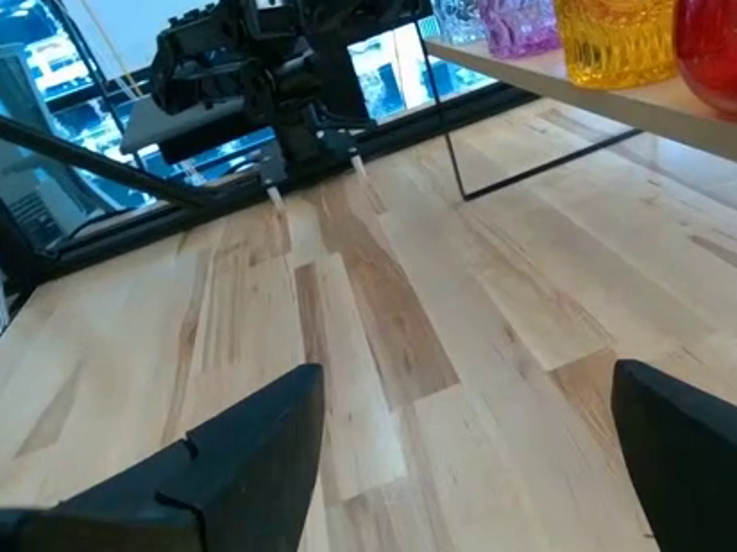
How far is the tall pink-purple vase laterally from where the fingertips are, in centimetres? 4.3 centimeters right
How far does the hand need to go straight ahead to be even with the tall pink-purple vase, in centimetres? about 24.8 centimeters
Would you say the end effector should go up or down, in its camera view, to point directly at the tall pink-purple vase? up
